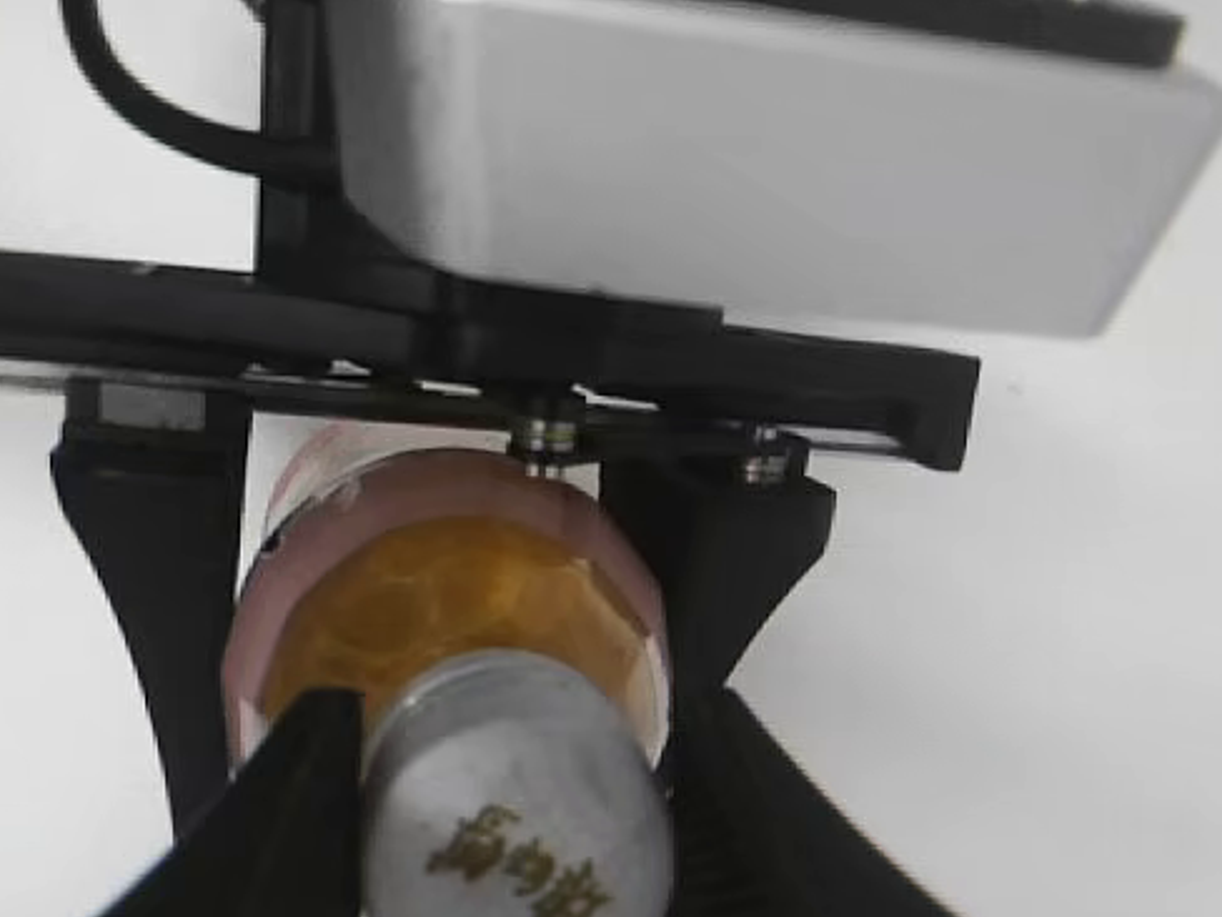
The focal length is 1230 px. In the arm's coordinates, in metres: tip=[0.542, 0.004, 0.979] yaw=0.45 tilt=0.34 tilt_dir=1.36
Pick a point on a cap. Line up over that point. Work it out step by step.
Cap: at (514, 845)
Going straight down, the gripper lands at: (520, 788)
Offset right in the image ~ -0.003 m
Offset up in the image ~ -0.001 m
Image right, in the arm's axes = (cos(yaw), sin(yaw)) = (cos(0.45), sin(0.45)) = (0.900, 0.435)
Image up, in the arm's axes = (-sin(yaw), cos(yaw)) = (-0.435, 0.900)
Move = offset right * image right + offset up * image up = -0.003 * (0.900, 0.435) + (-0.001) * (-0.435, 0.900) = (-0.002, -0.002) m
New position = tip + move = (0.542, 0.004) + (-0.002, -0.002) = (0.540, 0.002) m
Distance to move = sqrt((-0.002)**2 + (-0.002)**2) = 0.003 m
Lined up to begin with (within 0.02 m)? 0.003 < 0.02, so yes
